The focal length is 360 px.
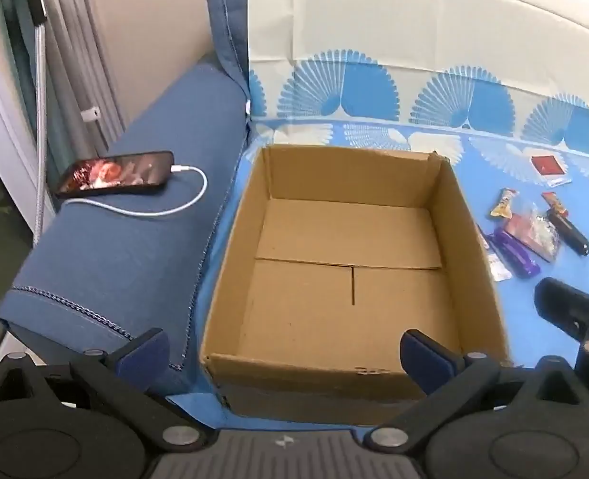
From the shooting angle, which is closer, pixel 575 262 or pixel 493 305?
pixel 493 305

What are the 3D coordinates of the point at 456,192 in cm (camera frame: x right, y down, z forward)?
(22.2, -6.6, 44.8)

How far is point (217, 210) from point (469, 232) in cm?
36.4

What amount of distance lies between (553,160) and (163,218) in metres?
0.86

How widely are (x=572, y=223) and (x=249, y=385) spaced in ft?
2.20

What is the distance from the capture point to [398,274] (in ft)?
1.54

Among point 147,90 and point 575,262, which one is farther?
point 147,90

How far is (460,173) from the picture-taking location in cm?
66.8

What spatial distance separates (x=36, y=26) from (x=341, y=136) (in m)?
0.73

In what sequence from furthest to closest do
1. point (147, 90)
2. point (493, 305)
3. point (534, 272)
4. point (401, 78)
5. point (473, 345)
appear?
point (147, 90) → point (401, 78) → point (534, 272) → point (473, 345) → point (493, 305)

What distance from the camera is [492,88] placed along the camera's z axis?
680mm

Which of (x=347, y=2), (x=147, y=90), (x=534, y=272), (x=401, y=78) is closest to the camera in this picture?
(x=534, y=272)

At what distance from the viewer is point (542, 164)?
2.231 ft

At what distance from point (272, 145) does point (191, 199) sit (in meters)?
0.16

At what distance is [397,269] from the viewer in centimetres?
47.6

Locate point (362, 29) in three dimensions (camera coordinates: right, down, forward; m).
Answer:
(0.145, -0.445, 0.648)

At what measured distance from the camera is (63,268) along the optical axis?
1.033 ft

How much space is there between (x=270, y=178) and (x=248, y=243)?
14.5cm

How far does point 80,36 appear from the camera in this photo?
28.79 inches

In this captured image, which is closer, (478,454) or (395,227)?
(478,454)

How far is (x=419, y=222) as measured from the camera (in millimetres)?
538

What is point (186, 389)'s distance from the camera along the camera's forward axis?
1.192ft

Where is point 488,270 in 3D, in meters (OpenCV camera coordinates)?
(0.209, 0.033, 0.340)
